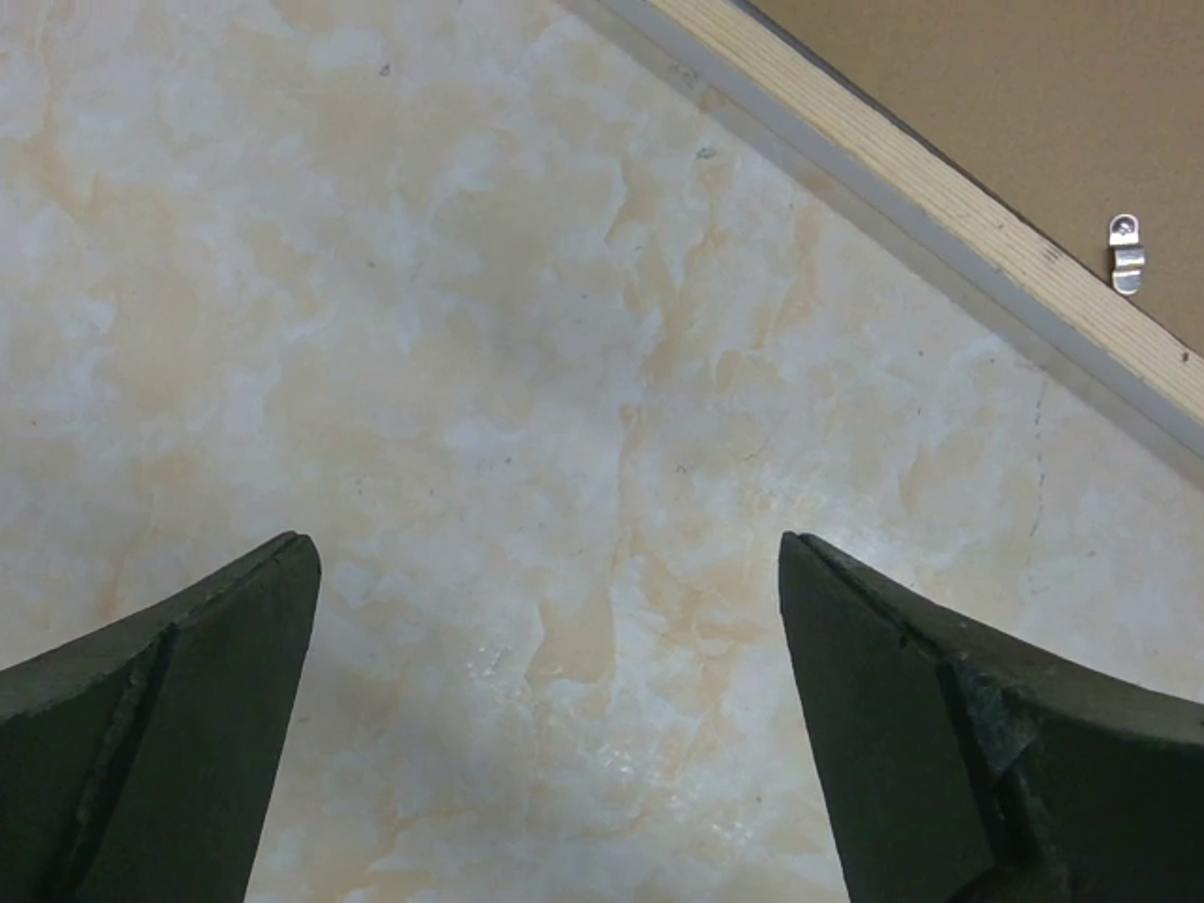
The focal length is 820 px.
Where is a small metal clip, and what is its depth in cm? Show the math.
Location: (1127, 249)
Edge pixels: (1124, 214), (1130, 293)
Apparent size = √((1130 − 1124)² + (293 − 214)²) = 79 px
True size ≈ 2.3 cm
Depth = focal length × true size ÷ apparent size = 820 × 2.3 ÷ 79 = 23.9 cm
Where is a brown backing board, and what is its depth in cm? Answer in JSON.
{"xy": [1110, 108], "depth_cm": 23.3}
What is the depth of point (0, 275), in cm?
28.6
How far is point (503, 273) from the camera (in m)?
0.269
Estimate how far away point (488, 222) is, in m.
0.268
